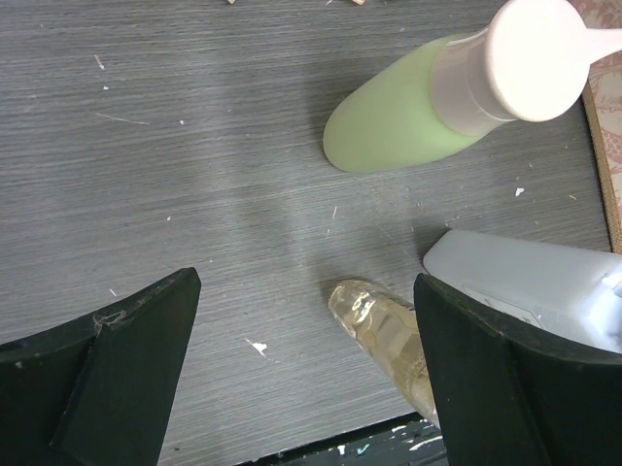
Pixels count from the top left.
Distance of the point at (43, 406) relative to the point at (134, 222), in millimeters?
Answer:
around 243 mm
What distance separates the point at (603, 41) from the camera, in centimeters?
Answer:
around 14.9 cm
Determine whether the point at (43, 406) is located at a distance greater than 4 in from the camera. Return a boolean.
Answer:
false
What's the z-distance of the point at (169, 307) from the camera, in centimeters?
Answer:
around 11.8 cm
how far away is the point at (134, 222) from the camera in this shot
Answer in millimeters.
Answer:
around 285 mm
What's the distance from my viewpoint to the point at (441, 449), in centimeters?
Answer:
around 37.2 cm
